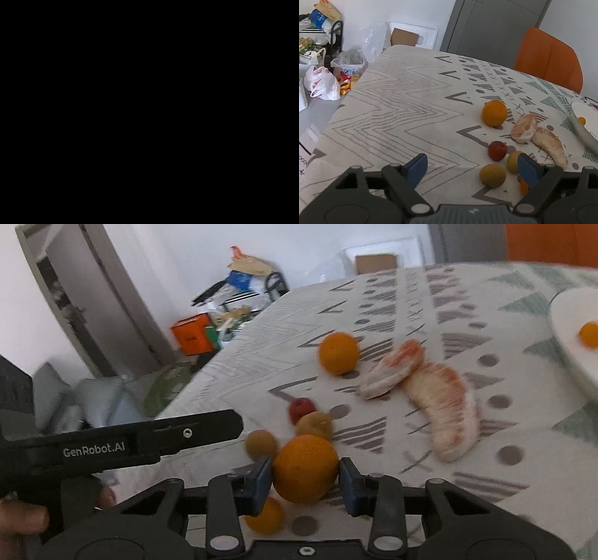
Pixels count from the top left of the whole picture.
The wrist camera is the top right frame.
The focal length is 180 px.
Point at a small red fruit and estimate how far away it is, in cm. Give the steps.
Position in the image: (497, 150)
Edges: (487, 151), (507, 151)
Span in pixels = 507 − 487 = 20 px
True span ≈ 2.4 cm
Distance from the camera = focal length × true span ÷ span in pixels = 180 × 2.4 ÷ 20 = 21.6 cm
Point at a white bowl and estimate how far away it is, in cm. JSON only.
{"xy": [595, 146], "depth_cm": 29.4}
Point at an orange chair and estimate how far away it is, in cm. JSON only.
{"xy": [549, 61], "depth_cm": 85.5}
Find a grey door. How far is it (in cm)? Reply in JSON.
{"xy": [499, 1], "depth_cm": 141.7}
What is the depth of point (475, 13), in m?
1.46
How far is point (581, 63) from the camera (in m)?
1.14
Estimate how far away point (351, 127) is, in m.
0.17
